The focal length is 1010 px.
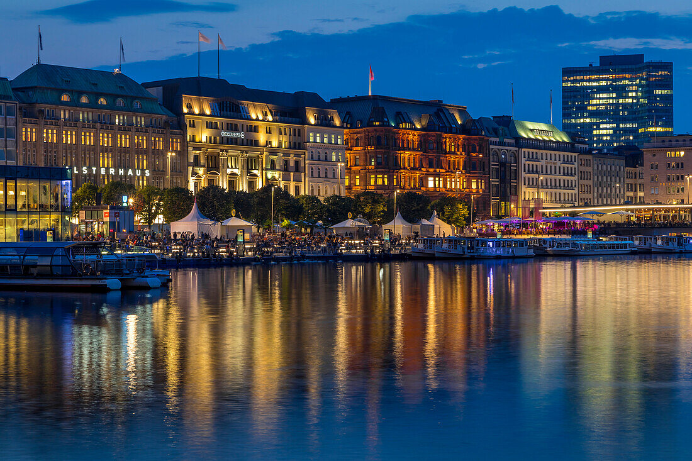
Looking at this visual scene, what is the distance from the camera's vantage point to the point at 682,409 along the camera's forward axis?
29938 mm

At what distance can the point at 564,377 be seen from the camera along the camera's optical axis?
35.2 meters

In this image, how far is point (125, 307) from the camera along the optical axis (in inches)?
2366

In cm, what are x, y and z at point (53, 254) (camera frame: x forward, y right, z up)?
(7206, -2089, -171)

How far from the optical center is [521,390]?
32.9 metres

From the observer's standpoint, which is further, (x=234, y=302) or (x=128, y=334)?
(x=234, y=302)

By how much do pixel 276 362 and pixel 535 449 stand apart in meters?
15.0

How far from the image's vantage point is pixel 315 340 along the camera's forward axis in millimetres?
45125

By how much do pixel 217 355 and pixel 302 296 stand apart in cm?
2843

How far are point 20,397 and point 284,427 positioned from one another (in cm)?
954

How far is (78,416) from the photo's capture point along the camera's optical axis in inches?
1151

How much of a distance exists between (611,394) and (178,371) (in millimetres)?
15200

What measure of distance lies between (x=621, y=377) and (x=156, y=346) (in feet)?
64.1

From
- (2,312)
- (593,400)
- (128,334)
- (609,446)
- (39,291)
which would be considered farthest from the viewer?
(39,291)

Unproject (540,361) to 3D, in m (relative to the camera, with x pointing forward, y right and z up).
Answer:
(38.94, 7.48, -5.04)

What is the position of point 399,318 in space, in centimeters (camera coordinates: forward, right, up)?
(5466, 291, -477)

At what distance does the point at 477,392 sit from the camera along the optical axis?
32562 mm

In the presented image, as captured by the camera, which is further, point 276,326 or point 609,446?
point 276,326

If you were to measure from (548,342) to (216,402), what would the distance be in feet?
61.1

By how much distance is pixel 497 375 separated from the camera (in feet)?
117

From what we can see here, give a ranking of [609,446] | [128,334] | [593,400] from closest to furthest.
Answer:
[609,446] → [593,400] → [128,334]

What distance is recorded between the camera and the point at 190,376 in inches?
1399
